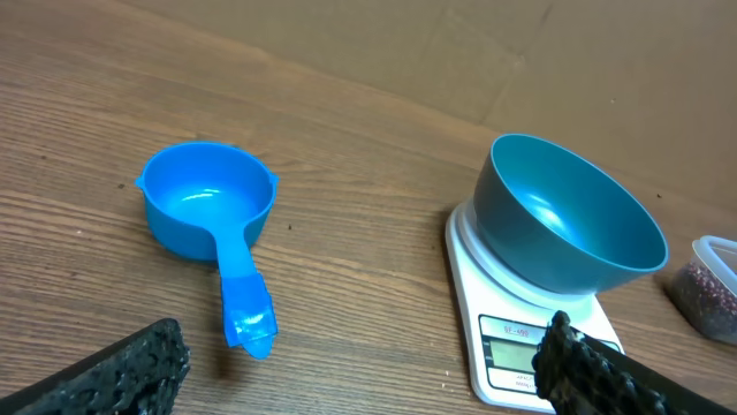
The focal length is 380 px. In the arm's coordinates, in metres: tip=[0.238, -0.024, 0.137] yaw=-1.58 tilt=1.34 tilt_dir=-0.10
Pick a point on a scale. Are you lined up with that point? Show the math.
Scale: at (508, 307)
Where the gripper would land if it went straight down: below the image
Offset right in the image ≈ 0.171 m
Offset up in the image ≈ 0.132 m
Image right, in the arm's axes = (cos(yaw), sin(yaw)) = (cos(-1.58), sin(-1.58)) = (-0.009, -1.000)
Image up, in the arm's axes = (-sin(yaw), cos(yaw)) = (1.000, -0.009)
Move = offset right × image right + offset up × image up = 0.171 × (-0.009, -1.000) + 0.132 × (1.000, -0.009) = (0.130, -0.172) m
Target = tip + move = (0.238, -0.024) + (0.130, -0.172) = (0.368, -0.196) m
Distance to move = √(0.130² + (-0.172)²) = 0.216 m
Lined up (within 0.02 m)? 0.216 ≥ 0.02, so no
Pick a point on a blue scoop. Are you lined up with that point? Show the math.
Blue scoop: at (205, 183)
Where the gripper would land if it went straight down: below the image
Offset right in the image ≈ -0.090 m
Offset up in the image ≈ 0.190 m
Image right, in the arm's axes = (cos(yaw), sin(yaw)) = (cos(-1.58), sin(-1.58)) = (-0.009, -1.000)
Image up, in the arm's axes = (-sin(yaw), cos(yaw)) = (1.000, -0.009)
Move = offset right × image right + offset up × image up = -0.090 × (-0.009, -1.000) + 0.190 × (1.000, -0.009) = (0.191, 0.088) m
Target = tip + move = (0.238, -0.024) + (0.191, 0.088) = (0.429, 0.064) m
Distance to move = √(0.191² + 0.088²) = 0.210 m
Lined up (within 0.02 m)? 0.210 ≥ 0.02, so no
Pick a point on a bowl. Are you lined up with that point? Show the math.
Bowl: at (567, 226)
Where the gripper would land if it went straight down: below the image
Offset right in the image ≈ 0.261 m
Offset up in the image ≈ 0.236 m
Image right, in the arm's axes = (cos(yaw), sin(yaw)) = (cos(-1.58), sin(-1.58)) = (-0.009, -1.000)
Image up, in the arm's axes = (-sin(yaw), cos(yaw)) = (1.000, -0.009)
Move = offset right × image right + offset up × image up = 0.261 × (-0.009, -1.000) + 0.236 × (1.000, -0.009) = (0.234, -0.263) m
Target = tip + move = (0.238, -0.024) + (0.234, -0.263) = (0.472, -0.287) m
Distance to move = √(0.234² + (-0.263)²) = 0.352 m
Lined up (within 0.02 m)? 0.352 ≥ 0.02, so no
